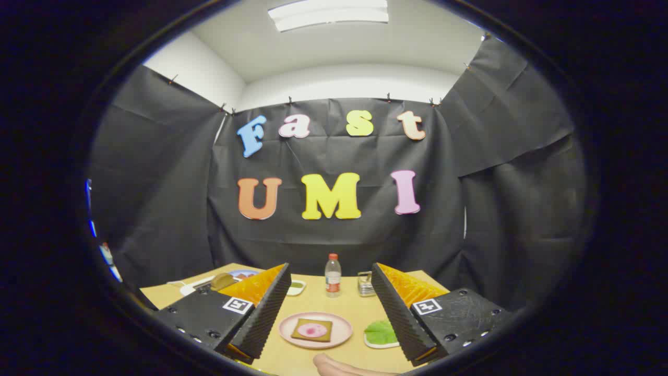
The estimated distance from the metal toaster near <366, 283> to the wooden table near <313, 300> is 9.0 in.
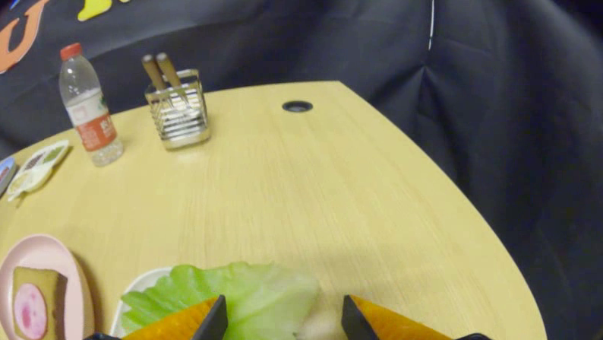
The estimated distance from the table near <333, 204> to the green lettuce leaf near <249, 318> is 6.1 in.
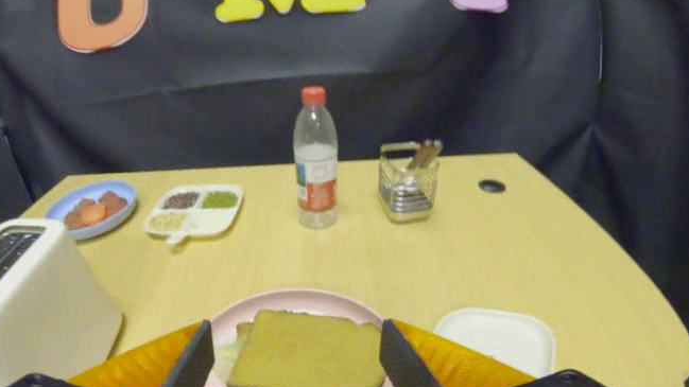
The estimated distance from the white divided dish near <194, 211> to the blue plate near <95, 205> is 8.9 in.
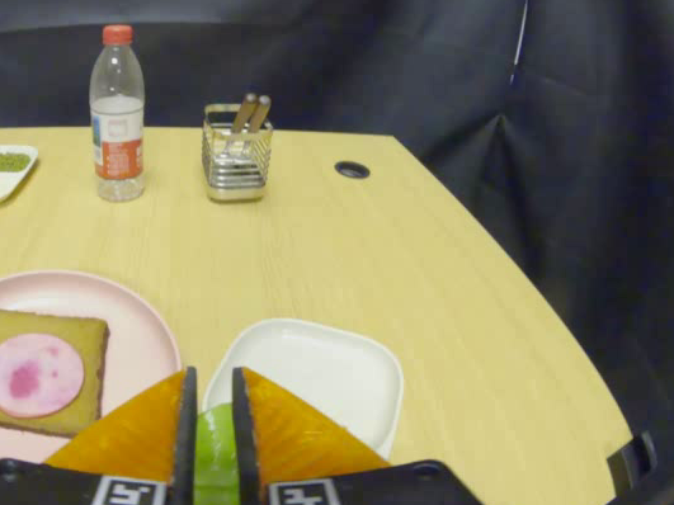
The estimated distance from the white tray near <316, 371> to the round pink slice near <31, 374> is 8.4 in.
